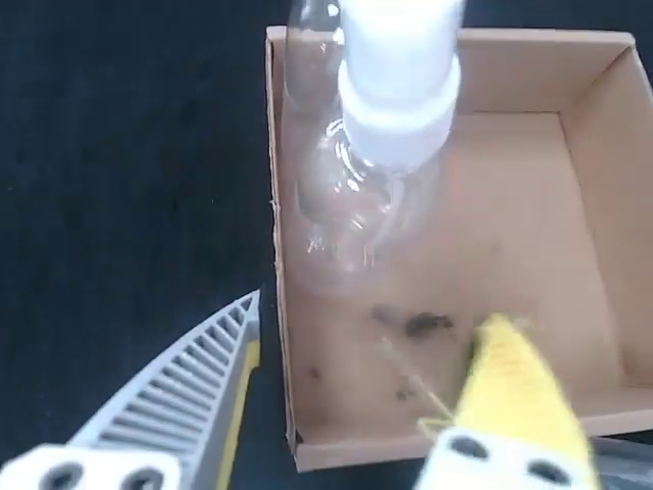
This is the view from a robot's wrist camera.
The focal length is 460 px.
How far back from the lens is the spot at pixel [516, 262]?

roughly 21.4 centimeters

How far back from the lens is the spot at pixel [622, 245]?

roughly 20.4 centimeters

How far back from the lens is the spot at pixel [510, 186]?

roughly 22.7 centimeters

